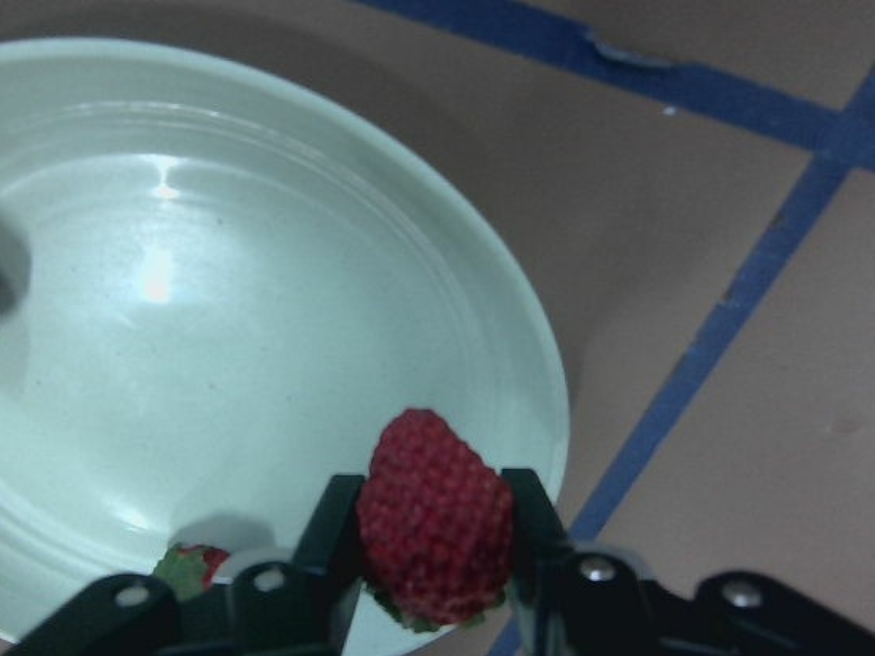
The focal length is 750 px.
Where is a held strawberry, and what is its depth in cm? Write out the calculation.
Location: (435, 511)
Edge pixels: (435, 412), (435, 628)
Span in pixels = 628 − 412 = 216 px
Actual span ≈ 3.7 cm
Depth = focal length × actual span / span in pixels = 750 × 3.7 / 216 = 12.8 cm
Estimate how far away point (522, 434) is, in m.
0.189
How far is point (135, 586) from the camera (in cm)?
10.8
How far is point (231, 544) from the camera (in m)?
0.231
